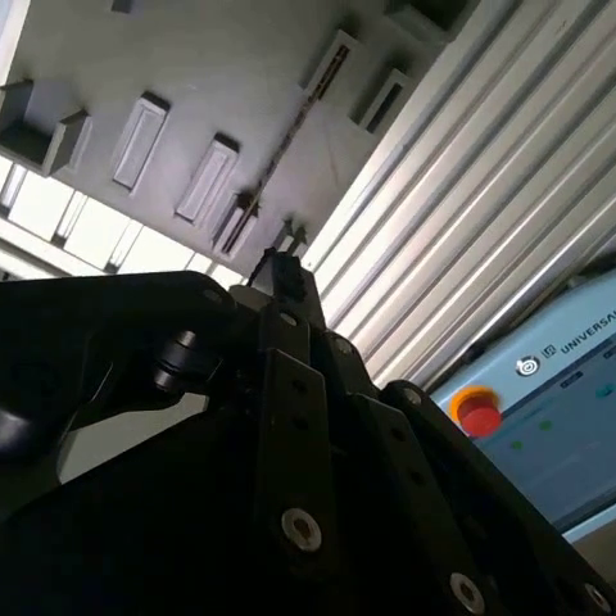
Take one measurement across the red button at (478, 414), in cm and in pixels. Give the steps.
Actual span ≈ 3.0 cm
Endpoints: (473, 397), (485, 435)
Span in pixels = √((485 − 473)² + (435 − 397)²) = 40 px
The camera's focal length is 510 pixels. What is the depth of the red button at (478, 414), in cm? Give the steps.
Depth = focal length × actual span ÷ span in pixels = 510 × 3.0 ÷ 40 = 38.2 cm
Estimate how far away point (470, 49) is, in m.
0.292
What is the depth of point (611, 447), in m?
0.409
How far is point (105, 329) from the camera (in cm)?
8.7
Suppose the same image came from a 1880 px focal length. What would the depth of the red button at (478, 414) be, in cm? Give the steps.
Depth = focal length × actual span ÷ span in pixels = 1880 × 3.0 ÷ 40 = 141.0 cm
